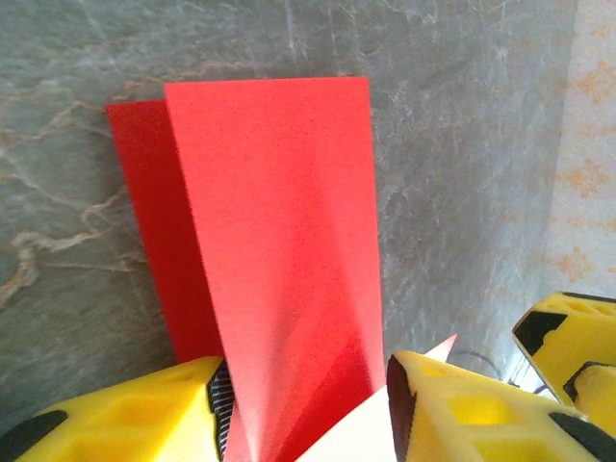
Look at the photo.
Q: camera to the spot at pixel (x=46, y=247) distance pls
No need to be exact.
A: about 7 centimetres
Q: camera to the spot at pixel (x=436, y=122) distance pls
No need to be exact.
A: about 20 centimetres
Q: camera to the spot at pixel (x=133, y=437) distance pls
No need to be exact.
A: about 6 centimetres
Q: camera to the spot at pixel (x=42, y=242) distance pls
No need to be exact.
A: about 7 centimetres
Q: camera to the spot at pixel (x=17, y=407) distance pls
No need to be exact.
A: about 7 centimetres
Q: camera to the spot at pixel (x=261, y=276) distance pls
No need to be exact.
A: about 9 centimetres
